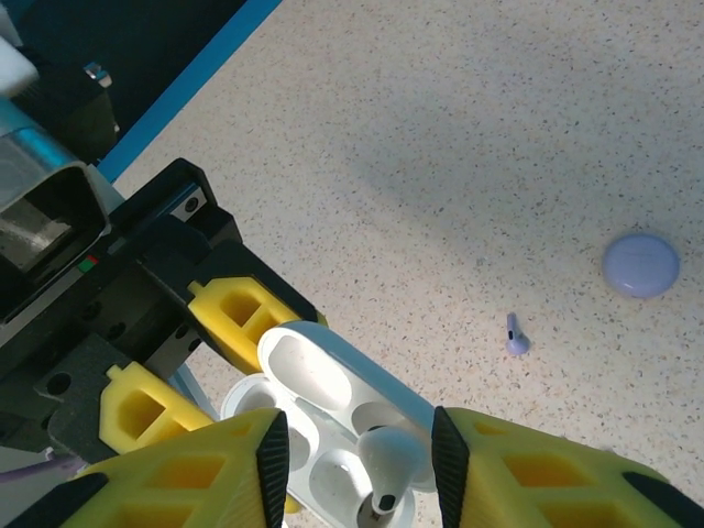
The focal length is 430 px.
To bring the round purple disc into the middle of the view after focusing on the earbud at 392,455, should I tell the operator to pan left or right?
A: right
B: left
A

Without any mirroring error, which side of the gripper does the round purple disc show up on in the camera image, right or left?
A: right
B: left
A

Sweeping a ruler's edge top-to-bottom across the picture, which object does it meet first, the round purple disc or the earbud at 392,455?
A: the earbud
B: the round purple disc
B

